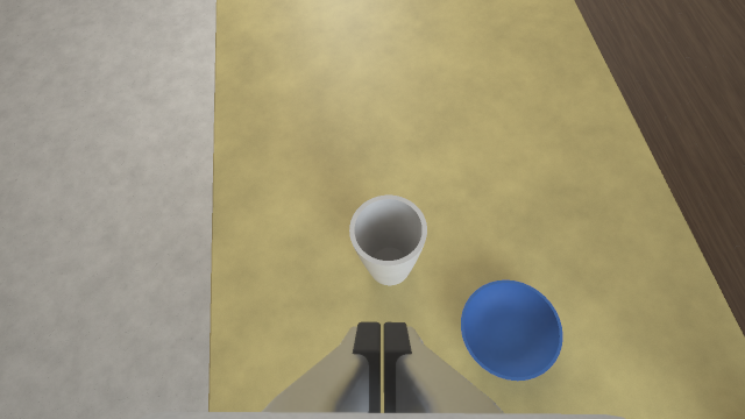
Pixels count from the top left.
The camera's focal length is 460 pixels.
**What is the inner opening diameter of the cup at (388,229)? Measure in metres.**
0.061 m

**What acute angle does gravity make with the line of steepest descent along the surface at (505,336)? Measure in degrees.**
90 deg

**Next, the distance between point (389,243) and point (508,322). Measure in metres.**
0.145 m

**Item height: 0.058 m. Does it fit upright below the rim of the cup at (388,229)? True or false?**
true

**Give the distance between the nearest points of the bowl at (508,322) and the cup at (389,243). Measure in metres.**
0.062 m

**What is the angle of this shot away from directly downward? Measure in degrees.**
27 deg

